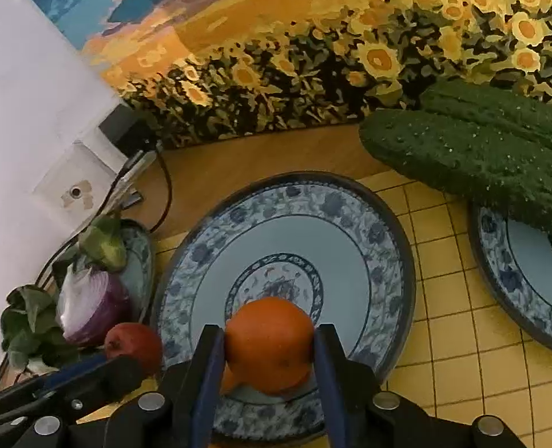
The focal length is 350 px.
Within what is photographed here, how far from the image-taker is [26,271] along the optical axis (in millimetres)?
379

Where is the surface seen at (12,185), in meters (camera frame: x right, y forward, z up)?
(-0.312, 0.330, 0.051)

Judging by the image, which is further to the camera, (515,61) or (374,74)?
(374,74)

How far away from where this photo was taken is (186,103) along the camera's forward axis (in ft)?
1.079

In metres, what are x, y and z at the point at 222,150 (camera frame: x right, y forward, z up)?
(-0.055, 0.355, 0.076)

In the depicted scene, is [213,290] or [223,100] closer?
[213,290]

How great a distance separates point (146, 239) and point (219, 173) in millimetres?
95

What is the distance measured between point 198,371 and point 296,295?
0.122 m

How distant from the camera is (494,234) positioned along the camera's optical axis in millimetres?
161

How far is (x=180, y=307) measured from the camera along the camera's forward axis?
0.788 feet

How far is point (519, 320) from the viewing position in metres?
0.127

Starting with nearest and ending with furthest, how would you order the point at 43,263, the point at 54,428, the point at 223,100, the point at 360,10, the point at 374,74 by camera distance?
1. the point at 54,428
2. the point at 360,10
3. the point at 374,74
4. the point at 223,100
5. the point at 43,263

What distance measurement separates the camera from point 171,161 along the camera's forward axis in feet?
1.305

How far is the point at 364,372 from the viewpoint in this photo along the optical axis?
0.091 metres

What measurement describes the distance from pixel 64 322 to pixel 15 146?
0.229 metres

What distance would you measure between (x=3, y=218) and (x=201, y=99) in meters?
0.284

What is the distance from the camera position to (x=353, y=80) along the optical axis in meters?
0.241

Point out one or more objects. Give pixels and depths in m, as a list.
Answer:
- orange [269, 350]: 0.113 m
